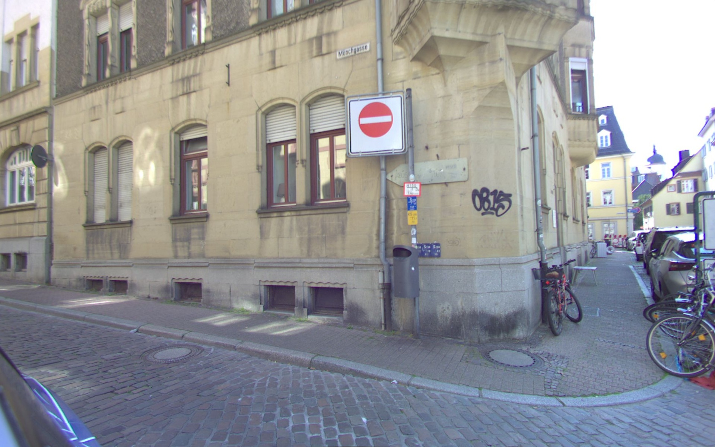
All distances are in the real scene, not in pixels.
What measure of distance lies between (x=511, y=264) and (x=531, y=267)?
1.40ft

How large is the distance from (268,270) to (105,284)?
16.1ft

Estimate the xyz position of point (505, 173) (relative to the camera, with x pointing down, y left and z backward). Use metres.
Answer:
(-0.69, -2.22, -5.36)

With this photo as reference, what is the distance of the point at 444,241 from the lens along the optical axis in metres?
5.33

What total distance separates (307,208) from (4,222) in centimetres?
1092

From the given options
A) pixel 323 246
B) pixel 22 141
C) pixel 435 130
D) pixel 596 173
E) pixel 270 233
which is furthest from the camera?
pixel 596 173

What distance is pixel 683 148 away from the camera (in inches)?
2153

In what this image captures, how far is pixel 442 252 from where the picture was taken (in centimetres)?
534

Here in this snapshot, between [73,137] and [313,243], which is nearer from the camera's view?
[313,243]

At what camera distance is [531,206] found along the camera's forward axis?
19.9 ft

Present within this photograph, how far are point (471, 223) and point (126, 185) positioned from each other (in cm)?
810

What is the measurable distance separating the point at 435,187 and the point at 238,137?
13.0 feet

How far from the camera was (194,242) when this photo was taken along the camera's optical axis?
7.59 metres

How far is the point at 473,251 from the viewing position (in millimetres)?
5166

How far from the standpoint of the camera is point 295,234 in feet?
21.4

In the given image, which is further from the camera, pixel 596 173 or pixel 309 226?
pixel 596 173

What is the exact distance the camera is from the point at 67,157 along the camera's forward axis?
985cm

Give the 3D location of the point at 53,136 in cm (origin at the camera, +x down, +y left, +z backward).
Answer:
(-228, 823, -1024)

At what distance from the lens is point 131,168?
29.3 ft

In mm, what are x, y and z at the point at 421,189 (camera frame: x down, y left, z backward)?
(-455, -998, -5309)

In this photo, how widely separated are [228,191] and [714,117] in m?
56.0

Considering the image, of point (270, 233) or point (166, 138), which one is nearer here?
point (270, 233)

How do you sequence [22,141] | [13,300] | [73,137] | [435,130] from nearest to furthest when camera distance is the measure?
[435,130], [13,300], [73,137], [22,141]
